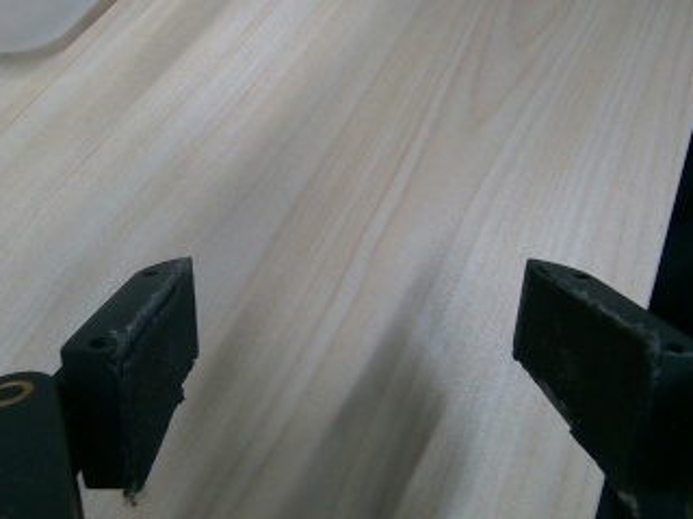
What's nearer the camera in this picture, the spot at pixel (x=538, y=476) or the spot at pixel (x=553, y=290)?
The spot at pixel (x=553, y=290)

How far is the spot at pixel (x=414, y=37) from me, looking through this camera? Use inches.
Roughly 6.5 inches

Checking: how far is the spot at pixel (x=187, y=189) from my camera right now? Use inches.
Roughly 5.2 inches

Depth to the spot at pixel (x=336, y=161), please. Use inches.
Roughly 5.7 inches

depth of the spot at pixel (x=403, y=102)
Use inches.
Roughly 6.1 inches

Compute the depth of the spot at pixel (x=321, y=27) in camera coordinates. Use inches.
Roughly 6.3 inches

